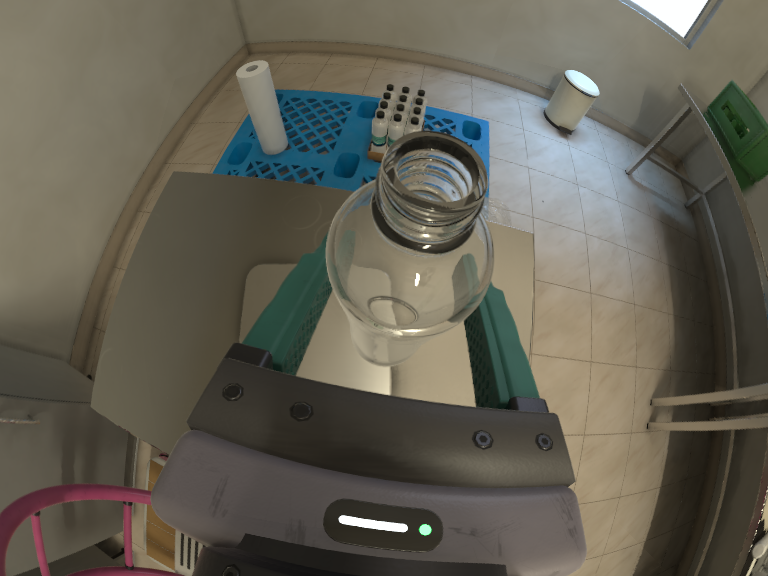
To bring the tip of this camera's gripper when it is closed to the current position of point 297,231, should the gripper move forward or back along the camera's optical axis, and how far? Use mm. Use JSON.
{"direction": "forward", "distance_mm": 213}

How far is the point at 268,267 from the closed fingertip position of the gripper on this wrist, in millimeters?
230

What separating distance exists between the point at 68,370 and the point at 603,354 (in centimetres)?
238.1

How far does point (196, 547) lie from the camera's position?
61.1 cm

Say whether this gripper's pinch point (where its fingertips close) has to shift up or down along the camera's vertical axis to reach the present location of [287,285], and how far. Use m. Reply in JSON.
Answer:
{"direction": "down", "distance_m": 0.019}

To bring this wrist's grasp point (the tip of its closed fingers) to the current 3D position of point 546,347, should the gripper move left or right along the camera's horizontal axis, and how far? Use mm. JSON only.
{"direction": "right", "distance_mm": 671}

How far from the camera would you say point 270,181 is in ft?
1.324

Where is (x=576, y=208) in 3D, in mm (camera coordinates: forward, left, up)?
(1403, -1035, 428)

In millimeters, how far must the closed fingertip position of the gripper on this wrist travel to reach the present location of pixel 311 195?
277

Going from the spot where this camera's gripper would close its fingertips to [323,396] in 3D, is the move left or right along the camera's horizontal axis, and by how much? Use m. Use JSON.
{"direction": "left", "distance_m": 0.024}

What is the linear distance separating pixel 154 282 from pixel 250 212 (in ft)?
0.561

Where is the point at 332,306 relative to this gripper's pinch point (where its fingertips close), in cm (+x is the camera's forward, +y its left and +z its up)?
(16.7, 6.8, -4.0)

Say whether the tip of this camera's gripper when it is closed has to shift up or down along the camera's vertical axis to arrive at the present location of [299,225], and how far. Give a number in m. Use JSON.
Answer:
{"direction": "up", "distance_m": 0.060}

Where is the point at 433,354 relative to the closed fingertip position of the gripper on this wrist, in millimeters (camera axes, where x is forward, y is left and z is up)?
(174, -44, -95)

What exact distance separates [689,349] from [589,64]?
1.898 m

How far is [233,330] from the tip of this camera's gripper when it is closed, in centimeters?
26.4

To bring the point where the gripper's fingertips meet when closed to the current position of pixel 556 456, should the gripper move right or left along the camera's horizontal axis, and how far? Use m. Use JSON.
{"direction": "right", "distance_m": 0.026}

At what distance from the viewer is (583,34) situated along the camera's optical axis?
45.02 inches

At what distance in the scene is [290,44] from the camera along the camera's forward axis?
1.670m

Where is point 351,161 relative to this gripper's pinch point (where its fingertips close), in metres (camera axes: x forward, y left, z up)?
(1.094, 0.152, 0.529)
